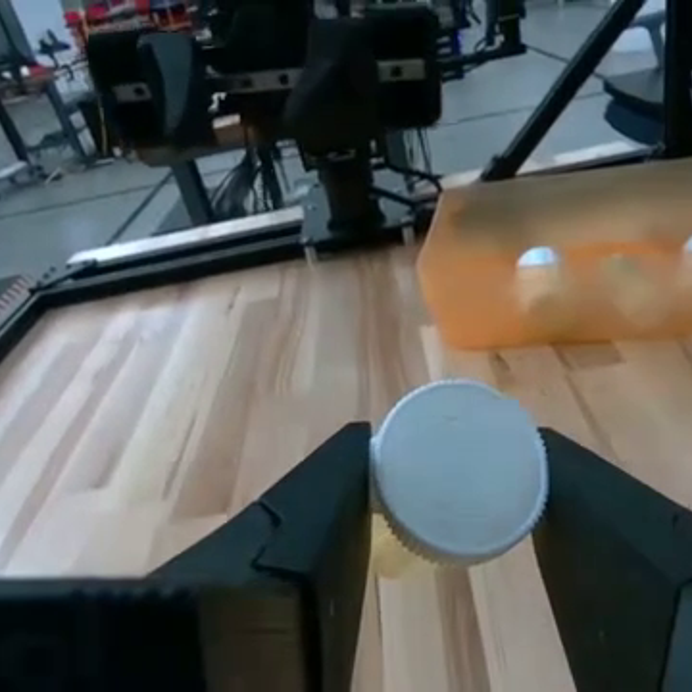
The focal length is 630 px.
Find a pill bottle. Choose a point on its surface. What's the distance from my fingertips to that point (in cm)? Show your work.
Where the fingertips would meet: at (458, 460), depth ≈ 11.0 cm
Pill bottle: at (458, 471), depth ≈ 9.2 cm
Ahead = object depth - fingertip depth = 9.2 - 11.0 = -1.8 cm
Right of the fingertips ≈ -0.2 cm
Down from the fingertips ≈ -0.1 cm
Total distance = √(ahead² + right² + down²) = √((-1.8)² + (-0.2)² + (-0.1)²) = 1.8 cm
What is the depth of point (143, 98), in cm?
34.1
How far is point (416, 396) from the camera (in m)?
0.097
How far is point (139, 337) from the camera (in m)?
0.597
